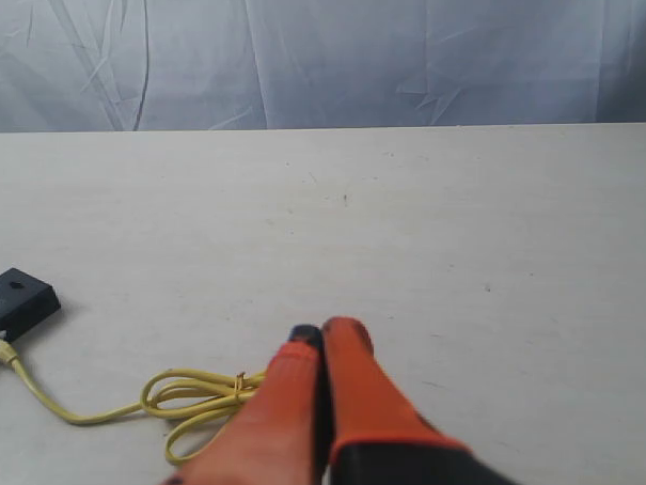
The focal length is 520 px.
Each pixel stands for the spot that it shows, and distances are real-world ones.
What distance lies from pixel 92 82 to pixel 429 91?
0.547 m

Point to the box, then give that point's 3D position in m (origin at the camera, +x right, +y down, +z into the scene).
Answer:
(10, 300), at (-0.236, 0.044, 0.401)

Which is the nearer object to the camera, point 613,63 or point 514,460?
point 514,460

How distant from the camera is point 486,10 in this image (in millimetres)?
684

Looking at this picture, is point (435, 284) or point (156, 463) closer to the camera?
point (156, 463)

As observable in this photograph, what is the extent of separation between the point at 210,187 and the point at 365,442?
1.740ft

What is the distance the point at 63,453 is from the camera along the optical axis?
1.035 feet

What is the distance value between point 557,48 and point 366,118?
273mm

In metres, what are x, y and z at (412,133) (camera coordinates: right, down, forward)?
(0.112, -0.137, 0.657)

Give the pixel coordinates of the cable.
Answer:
(192,399)

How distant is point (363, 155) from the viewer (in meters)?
0.614

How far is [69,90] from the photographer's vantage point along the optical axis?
878 mm

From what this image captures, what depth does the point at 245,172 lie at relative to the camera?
0.602 metres

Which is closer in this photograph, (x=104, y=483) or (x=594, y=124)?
(x=104, y=483)

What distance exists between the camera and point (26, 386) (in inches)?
14.21

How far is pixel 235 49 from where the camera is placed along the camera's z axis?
0.785 metres

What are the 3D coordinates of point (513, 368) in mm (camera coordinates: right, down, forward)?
(121, 80, 341)

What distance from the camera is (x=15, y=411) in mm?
343

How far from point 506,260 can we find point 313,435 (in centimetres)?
38.1
